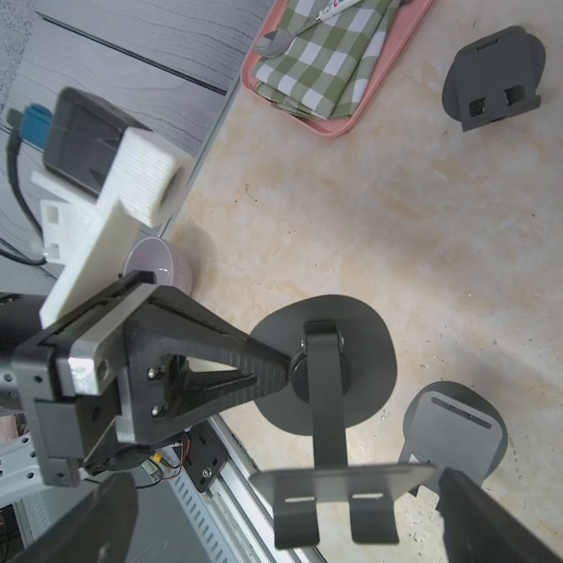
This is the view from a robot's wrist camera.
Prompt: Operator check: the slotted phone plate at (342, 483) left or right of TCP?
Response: Right

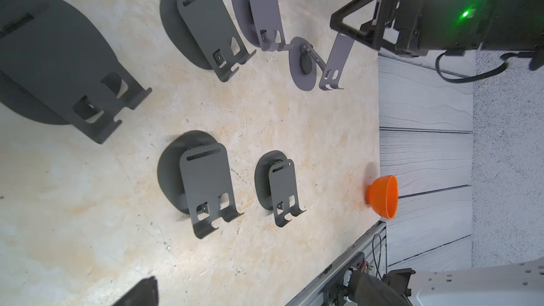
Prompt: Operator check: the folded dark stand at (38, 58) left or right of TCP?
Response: Left

